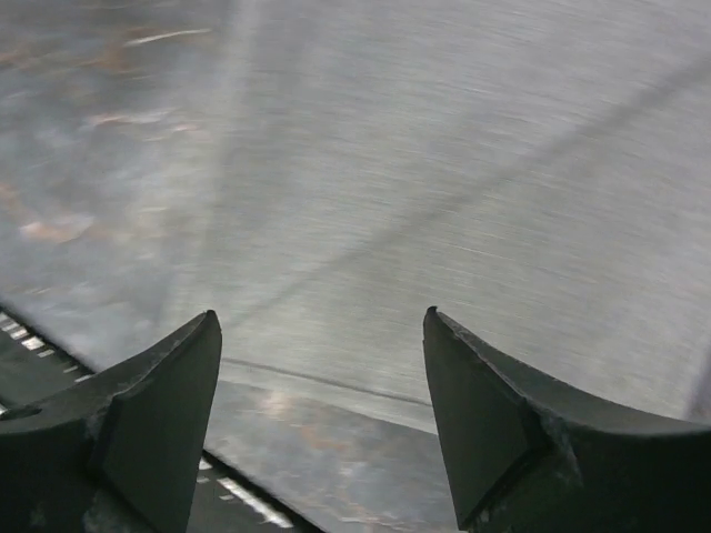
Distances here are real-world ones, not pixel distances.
Distance between pixel (x=166, y=123) and pixel (x=460, y=159) please
A rough figure will do.
Answer: about 14 cm
From the camera, how far is pixel (x=444, y=209)? A rough figure will do.
Answer: about 22 cm
Need depth of pixel (x=181, y=50) from the camera. A rough figure will do.
Answer: about 21 cm
For this image, is pixel (x=344, y=325) less than 10 cm away from the camera? Write 1 for yes and 0 for no.
Answer: 0
Depth reading at pixel (x=379, y=249)? A rough figure will do.
Answer: about 23 cm
Under 40 cm from the camera, pixel (x=156, y=58)? Write 1 for yes and 0 for no.
Answer: 1
